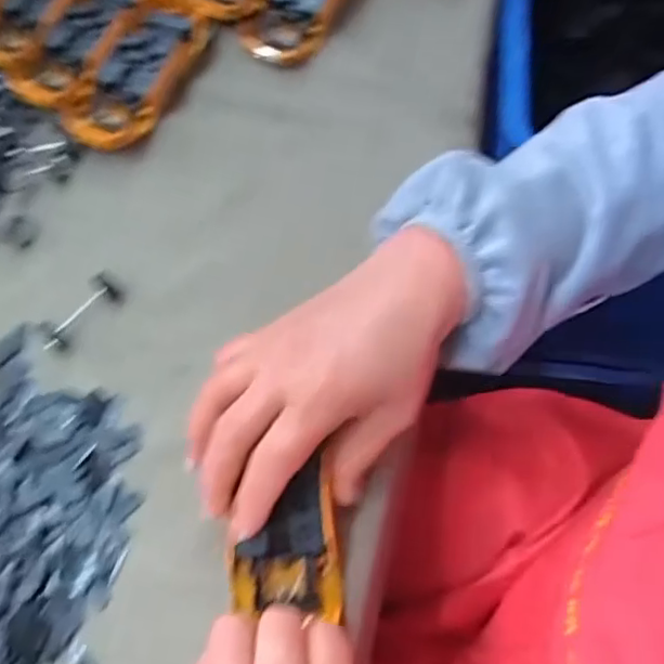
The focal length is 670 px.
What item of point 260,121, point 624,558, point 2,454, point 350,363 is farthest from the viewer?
point 260,121

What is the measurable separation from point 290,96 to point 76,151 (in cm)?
15.6

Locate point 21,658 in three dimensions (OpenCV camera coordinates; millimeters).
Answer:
(-151, 157, 315)

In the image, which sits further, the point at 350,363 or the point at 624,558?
the point at 350,363

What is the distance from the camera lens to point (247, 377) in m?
0.323

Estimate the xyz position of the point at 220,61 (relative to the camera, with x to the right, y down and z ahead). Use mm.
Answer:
(-84, -200, 486)

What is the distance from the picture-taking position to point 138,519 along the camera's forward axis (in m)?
0.353

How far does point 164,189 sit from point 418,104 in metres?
0.195

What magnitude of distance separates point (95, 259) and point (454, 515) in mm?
291

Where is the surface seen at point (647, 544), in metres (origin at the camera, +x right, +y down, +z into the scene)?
(0.113, 0.077, 0.262)

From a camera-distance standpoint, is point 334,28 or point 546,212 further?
point 334,28

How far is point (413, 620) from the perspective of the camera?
0.477 m

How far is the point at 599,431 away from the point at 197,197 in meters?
0.312

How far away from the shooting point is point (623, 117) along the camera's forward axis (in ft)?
1.189

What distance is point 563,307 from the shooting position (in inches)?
13.94

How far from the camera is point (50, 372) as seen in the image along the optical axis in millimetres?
386

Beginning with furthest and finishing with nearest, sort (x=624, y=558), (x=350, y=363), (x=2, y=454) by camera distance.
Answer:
(x=2, y=454), (x=350, y=363), (x=624, y=558)

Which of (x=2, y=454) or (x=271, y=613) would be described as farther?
(x=2, y=454)

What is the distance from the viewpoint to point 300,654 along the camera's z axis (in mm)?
271

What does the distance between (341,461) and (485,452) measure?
0.568 feet

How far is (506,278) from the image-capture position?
1.078 feet

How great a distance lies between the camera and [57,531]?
0.344 metres

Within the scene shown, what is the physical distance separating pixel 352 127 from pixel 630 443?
0.285 meters
